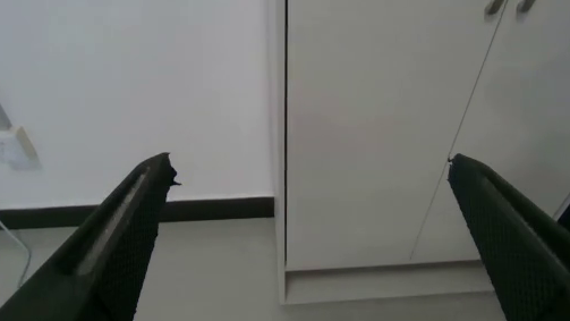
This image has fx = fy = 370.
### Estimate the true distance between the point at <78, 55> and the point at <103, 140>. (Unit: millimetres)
168 millimetres

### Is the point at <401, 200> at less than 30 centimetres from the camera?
nope

